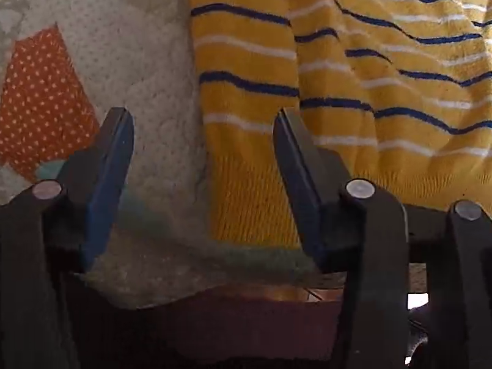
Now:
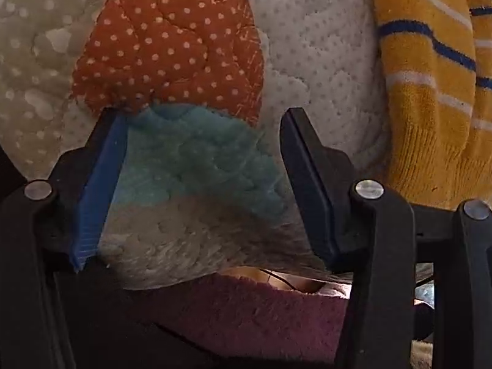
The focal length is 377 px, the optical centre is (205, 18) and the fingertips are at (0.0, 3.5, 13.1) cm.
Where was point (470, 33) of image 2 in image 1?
[293, 61]
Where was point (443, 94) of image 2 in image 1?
[255, 124]
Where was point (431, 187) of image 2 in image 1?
[254, 205]
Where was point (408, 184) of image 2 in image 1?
[226, 205]
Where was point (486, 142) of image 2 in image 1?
[341, 154]
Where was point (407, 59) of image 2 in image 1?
[209, 104]
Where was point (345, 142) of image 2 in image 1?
[185, 173]
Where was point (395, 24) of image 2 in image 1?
[203, 75]
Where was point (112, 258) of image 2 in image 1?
[86, 278]
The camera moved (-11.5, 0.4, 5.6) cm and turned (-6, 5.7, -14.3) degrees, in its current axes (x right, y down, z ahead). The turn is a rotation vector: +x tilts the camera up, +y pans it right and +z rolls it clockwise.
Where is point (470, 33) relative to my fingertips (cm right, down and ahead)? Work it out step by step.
Match in image 1: (293, 61)
Lens distortion: too large to triangulate
Depth ≈ 16.2 cm
Right of the camera ≈ 14.0 cm
Down from the camera ≈ 0.8 cm
From the fingertips = (right, down, depth) - fingertips = (14.0, 0.8, 16.2) - (0.0, 3.5, 13.1) = (14.0, -2.7, 3.1) cm
Between the fingers? no
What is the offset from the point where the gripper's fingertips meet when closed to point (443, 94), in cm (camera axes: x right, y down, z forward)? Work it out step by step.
Match in image 1: (255, 124)
Lens distortion: too large to triangulate
Depth ≈ 14.5 cm
Right of the camera ≈ 10.9 cm
Down from the camera ≈ 3.5 cm
From the fingertips = (right, down, depth) - fingertips = (10.9, 3.5, 14.5) - (0.0, 3.5, 13.1) = (10.9, 0.0, 1.4) cm
Between the fingers? no
